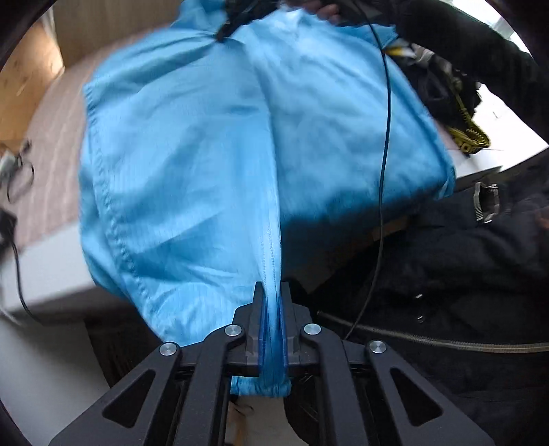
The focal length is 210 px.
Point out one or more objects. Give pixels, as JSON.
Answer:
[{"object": "bed", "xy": [51, 144]}, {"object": "shirt", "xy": [213, 144]}]

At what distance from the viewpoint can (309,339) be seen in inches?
2.77

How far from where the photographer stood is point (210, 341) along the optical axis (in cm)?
6.7
